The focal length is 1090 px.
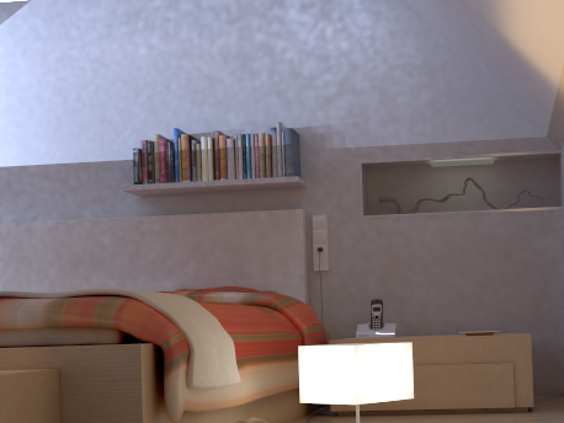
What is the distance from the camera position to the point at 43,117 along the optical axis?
238 inches

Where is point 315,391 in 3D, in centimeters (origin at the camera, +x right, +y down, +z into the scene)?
(10, 52, 314)

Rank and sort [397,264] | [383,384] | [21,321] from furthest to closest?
[397,264] → [383,384] → [21,321]

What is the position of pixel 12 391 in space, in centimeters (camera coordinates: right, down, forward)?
(-59, 40, 243)

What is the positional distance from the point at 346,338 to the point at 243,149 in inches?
45.4

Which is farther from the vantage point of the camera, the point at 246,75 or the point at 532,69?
the point at 246,75

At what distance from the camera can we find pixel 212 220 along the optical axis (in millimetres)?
5680

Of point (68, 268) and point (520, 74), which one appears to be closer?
point (520, 74)

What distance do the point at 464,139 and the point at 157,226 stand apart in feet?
5.41

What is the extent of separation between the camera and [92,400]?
2.66 meters

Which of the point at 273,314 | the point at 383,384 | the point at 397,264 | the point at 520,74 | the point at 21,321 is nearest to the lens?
the point at 21,321

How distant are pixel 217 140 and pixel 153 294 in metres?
2.72

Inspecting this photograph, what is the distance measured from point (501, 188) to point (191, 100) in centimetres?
171

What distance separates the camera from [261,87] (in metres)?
5.80

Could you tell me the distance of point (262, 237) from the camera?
562 cm

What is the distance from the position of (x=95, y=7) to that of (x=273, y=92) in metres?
1.09

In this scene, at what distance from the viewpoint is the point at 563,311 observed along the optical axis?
5.38 m

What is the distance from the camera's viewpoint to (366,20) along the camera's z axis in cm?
573

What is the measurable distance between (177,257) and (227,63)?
1.06 m

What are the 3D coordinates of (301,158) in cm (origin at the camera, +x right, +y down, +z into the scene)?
(10, -28, 573)

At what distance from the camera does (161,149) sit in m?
5.67

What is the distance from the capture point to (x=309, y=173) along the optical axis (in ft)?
18.7

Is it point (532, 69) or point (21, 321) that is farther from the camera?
point (532, 69)
